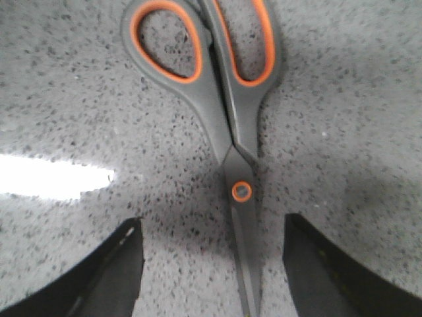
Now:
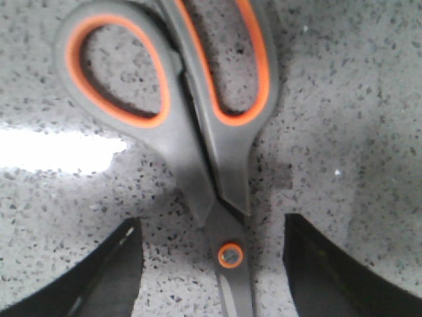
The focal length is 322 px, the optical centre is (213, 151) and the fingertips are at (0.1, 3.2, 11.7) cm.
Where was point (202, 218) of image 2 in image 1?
[220, 159]
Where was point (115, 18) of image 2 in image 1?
[166, 3]
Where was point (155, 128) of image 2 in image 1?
[189, 83]
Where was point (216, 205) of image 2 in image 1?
[232, 150]
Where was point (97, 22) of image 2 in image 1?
[152, 5]
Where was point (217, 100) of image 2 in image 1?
[235, 66]
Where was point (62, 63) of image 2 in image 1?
[127, 30]
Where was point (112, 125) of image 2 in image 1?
[156, 79]
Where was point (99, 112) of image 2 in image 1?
[149, 68]
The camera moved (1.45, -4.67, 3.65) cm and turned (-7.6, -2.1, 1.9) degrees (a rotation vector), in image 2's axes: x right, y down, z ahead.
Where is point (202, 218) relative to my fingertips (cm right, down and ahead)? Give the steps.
Match in image 1: (220, 159)
Lens distortion: small
With the camera's turn undone = (220, 159) rotated by (7.6, 2.1, -1.9) degrees = (231, 116)
Shift in y = 116 - 218 = -102 px
Pixels from centre = 116 - 151 = -35 px
Depth = (focal length · move down - pixels from centre · move ahead) / shift = (322 · (-4.67) - (-35) · 3.65) / (-102) = (-1503.74 - (-127.75)) / (-102) = -1375.99 / (-102) = 13.5 cm
Right of the camera = (x - centre x) · depth / focal length = (202 - 213) · 13.5 / 322 = -0.5 cm
Down from the camera = (y - centre y) · depth / focal length = (218 - 151) · 13.5 / 322 = 2.8 cm
Offset = (right, down, depth) - fingertips = (-0.5, 2.8, 13.5) - (0.1, 3.2, 11.7) = (-0.6, -0.4, 1.8) cm
Would the fingertips close on that exact spot? no
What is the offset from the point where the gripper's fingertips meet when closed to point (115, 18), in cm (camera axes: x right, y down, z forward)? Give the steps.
Match in image 1: (166, 3)
Lens distortion: small
With the camera's turn undone = (166, 3) rotated by (7.6, 2.1, -1.9) degrees = (169, -50)
Shift in y = -50 - 18 = -68 px
Pixels from centre = -50 - 151 = -201 px
Depth = (focal length · move down - pixels from centre · move ahead) / shift = (322 · (-4.67) - (-201) · 3.65) / (-68) = (-1503.74 - (-733.65)) / (-68) = -770.09 / (-68) = 11.3 cm
Right of the camera = (x - centre x) · depth / focal length = (115 - 213) · 11.3 / 322 = -3.4 cm
Down from the camera = (y - centre y) · depth / focal length = (18 - 151) · 11.3 / 322 = -4.7 cm
Offset = (right, down, depth) - fingertips = (-3.4, -4.7, 11.3) - (0.1, 3.2, 11.7) = (-3.5, -7.9, -0.4) cm
Would the fingertips close on that exact spot? no
